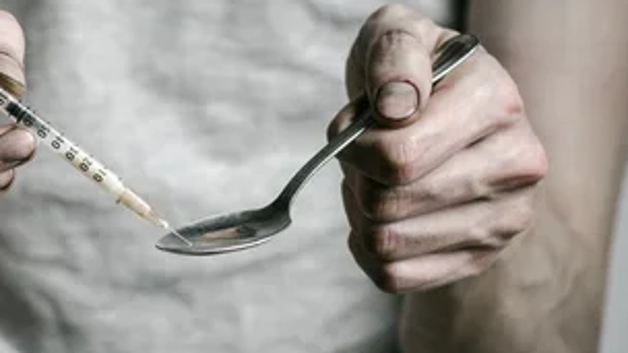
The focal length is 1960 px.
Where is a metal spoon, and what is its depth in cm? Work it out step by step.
Pixel: (281, 207)
Edge pixels: (170, 252), (476, 42)
Span in pixels = √((476 - 170)² + (252 - 42)²) = 371 px
True span ≈ 12.4 cm
Depth = focal length · true span / span in pixels = 1960 · 12.4 / 371 = 65.5 cm
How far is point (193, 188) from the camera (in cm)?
78.6
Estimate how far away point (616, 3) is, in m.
0.79
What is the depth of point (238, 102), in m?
0.80
